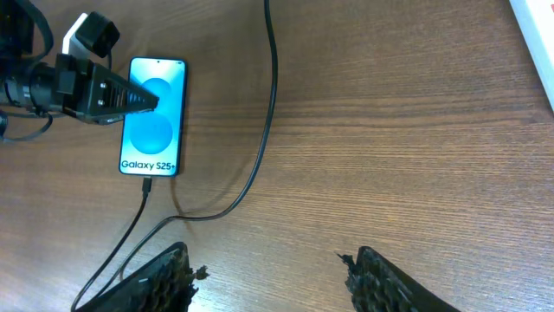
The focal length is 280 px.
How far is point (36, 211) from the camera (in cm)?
51.7
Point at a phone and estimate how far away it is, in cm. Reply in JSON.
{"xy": [152, 128], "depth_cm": 36.8}
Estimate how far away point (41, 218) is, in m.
0.51
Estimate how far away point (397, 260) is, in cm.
24.6
